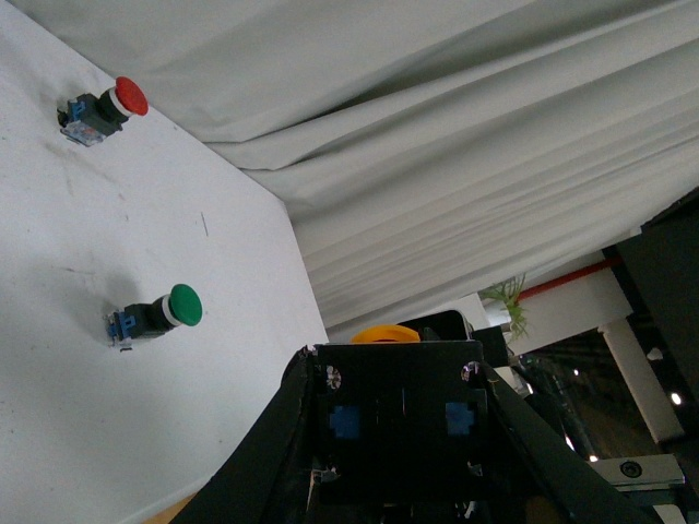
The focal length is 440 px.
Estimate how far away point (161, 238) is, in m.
0.497
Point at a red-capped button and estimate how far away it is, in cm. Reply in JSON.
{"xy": [129, 93], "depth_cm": 40.8}
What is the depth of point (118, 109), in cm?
40.6
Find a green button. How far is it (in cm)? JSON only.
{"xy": [186, 305], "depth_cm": 37.1}
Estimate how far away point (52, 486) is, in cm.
28.4
